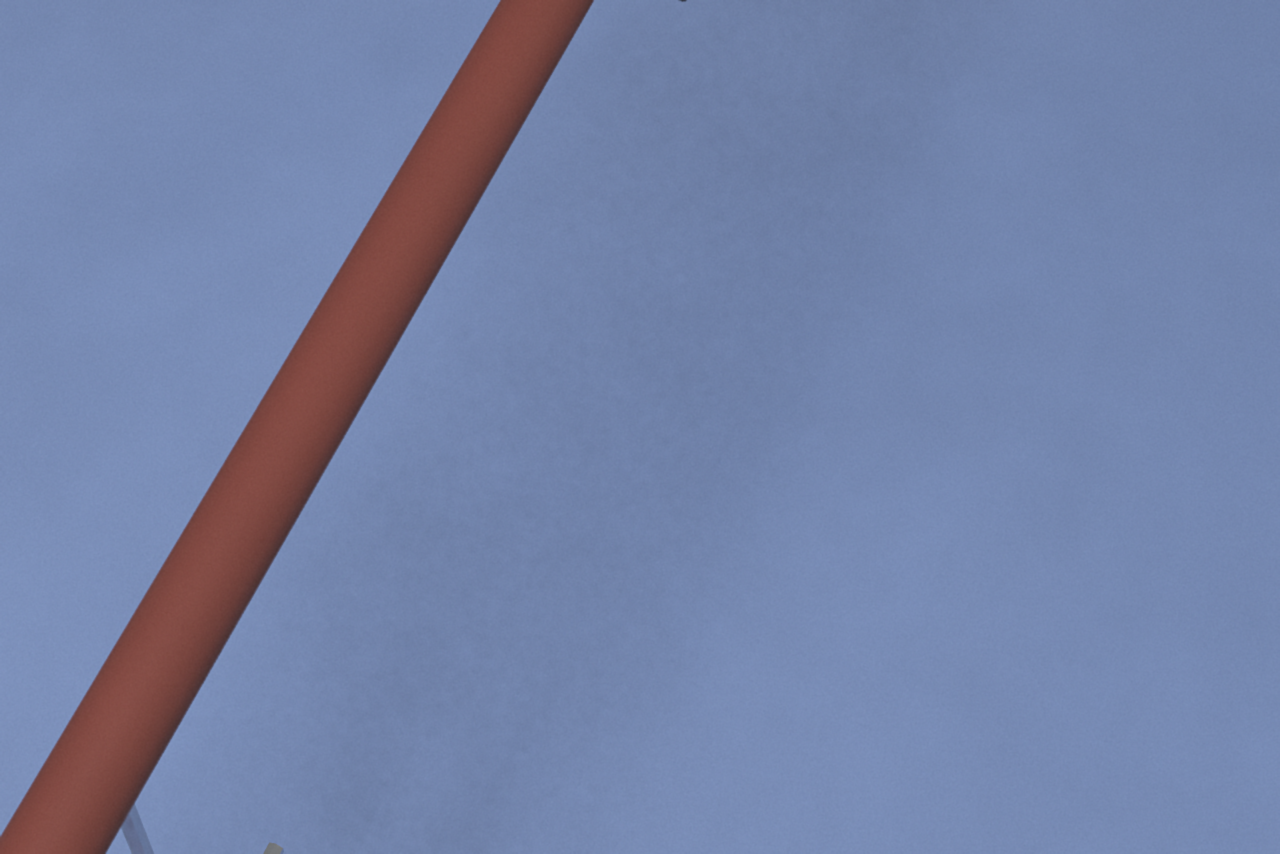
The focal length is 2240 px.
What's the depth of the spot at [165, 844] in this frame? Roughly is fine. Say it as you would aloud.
four hundred ninety-four millimetres
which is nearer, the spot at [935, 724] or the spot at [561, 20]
the spot at [561, 20]
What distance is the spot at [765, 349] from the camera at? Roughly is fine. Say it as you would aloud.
five hundred fifty-five millimetres
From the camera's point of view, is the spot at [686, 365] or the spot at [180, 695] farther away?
the spot at [686, 365]
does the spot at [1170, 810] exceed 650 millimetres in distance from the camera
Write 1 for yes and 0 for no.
0
